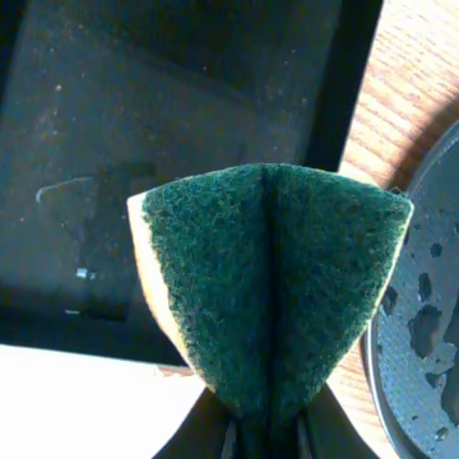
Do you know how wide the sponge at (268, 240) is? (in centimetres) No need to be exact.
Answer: Approx. 4 centimetres
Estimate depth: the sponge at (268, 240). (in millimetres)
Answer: Approx. 82 millimetres
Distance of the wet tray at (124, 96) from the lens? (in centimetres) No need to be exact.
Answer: Approx. 23 centimetres
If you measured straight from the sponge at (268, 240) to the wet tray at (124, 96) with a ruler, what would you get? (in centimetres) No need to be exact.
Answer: Approx. 19 centimetres
